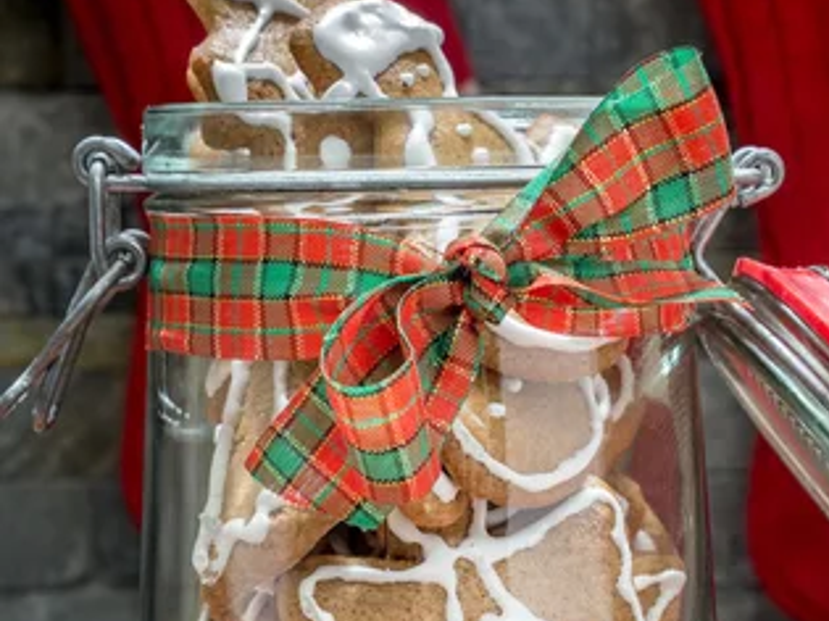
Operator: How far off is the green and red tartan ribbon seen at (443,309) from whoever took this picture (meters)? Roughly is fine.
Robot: 0.60 meters
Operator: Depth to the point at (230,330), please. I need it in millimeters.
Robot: 608 millimeters
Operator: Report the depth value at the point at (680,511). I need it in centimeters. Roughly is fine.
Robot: 66 centimeters
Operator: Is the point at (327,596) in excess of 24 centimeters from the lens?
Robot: Yes
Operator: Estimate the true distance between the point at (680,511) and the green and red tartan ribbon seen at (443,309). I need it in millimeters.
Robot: 85 millimeters
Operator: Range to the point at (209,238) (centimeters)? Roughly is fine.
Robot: 61 centimeters
